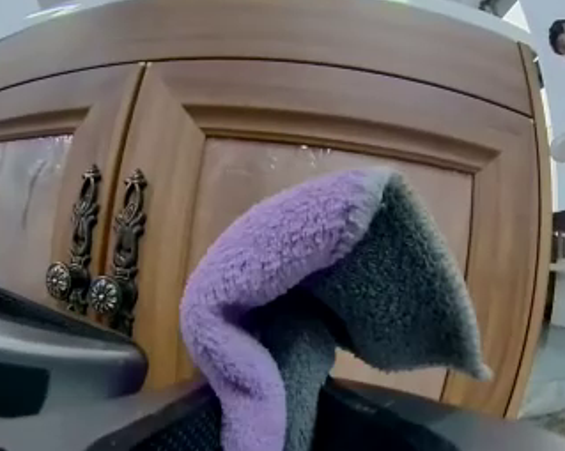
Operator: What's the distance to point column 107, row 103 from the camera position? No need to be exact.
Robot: around 156 mm
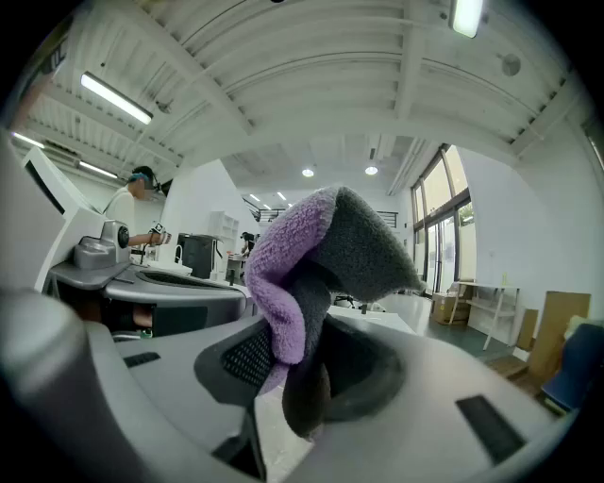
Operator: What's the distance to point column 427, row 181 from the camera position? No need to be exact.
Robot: around 3600 mm
